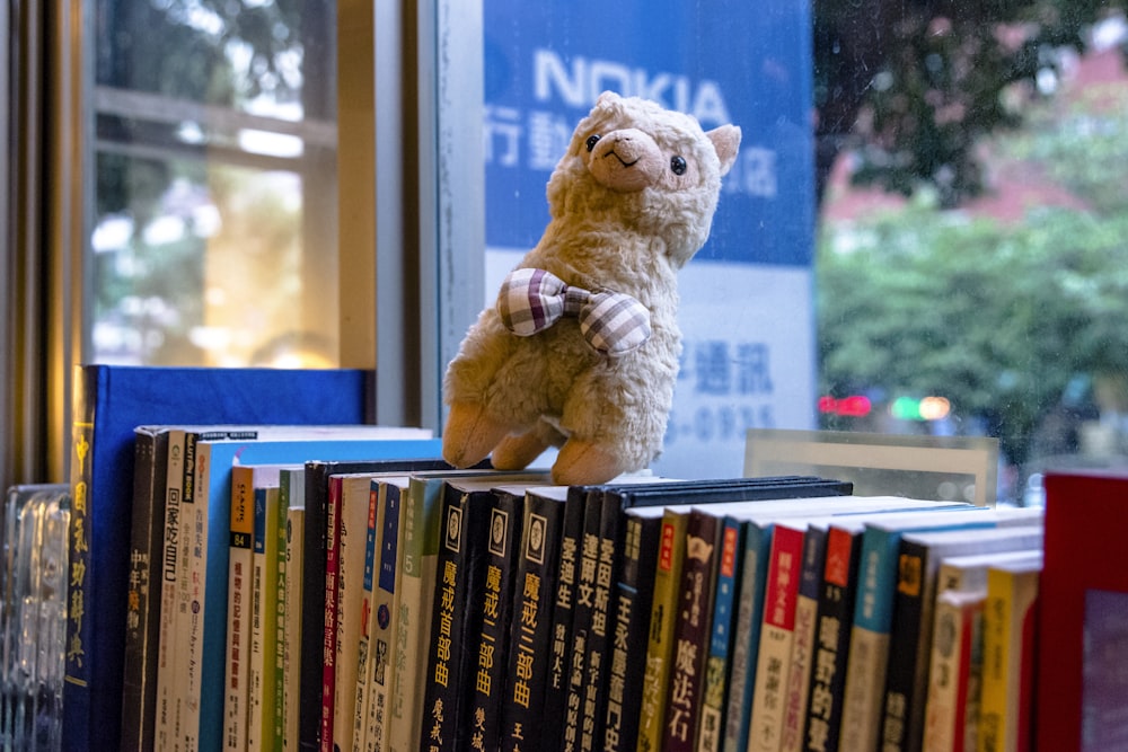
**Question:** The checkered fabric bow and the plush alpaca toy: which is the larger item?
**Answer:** Of the checkered fabric bow and the plush alpaca toy, the one you would call bigger is the plush alpaca toy.

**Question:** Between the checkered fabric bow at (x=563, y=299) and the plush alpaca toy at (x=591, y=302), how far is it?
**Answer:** From the plush alpaca toy at (x=591, y=302) to the checkered fabric bow at (x=563, y=299) it is 1.6 centimetres.

